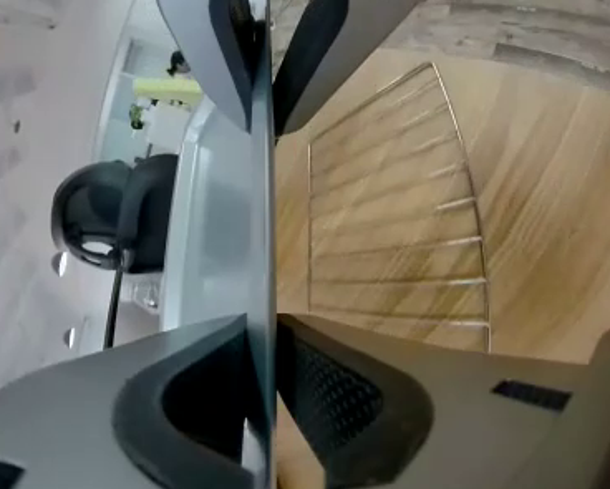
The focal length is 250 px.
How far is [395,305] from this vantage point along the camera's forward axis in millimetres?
232

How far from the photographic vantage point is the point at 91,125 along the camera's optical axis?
3.177 metres

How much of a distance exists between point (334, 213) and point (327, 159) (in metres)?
0.077

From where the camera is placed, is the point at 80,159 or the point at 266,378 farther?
the point at 80,159

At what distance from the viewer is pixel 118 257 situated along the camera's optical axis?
47.6 centimetres

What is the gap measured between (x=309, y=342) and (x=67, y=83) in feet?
17.204

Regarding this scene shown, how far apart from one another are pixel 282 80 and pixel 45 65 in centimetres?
512.9

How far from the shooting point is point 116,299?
2.109 feet

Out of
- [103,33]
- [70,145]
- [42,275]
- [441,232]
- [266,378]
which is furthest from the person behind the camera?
[42,275]

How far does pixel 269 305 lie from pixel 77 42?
16.651 feet

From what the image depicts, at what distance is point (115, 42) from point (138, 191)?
186.12 inches

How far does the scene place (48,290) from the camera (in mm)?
3795

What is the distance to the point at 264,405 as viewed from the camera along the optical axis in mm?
89

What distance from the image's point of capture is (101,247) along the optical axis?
48.2 cm

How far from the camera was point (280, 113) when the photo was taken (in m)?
0.111

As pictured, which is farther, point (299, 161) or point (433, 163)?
point (299, 161)

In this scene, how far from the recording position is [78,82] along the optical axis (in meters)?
2.556

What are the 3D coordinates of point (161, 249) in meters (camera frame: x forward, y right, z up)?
(0.524, -0.328, -0.021)

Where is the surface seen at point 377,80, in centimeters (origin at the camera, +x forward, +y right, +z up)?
(26.1, 9.5, 19.4)

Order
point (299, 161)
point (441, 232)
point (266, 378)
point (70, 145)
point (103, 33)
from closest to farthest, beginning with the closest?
point (266, 378) < point (441, 232) < point (299, 161) < point (103, 33) < point (70, 145)

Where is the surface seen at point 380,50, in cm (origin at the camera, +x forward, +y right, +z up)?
(25.5, 10.5, 23.8)

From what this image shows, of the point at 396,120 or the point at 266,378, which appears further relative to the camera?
the point at 396,120

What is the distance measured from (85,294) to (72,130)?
356.3 centimetres
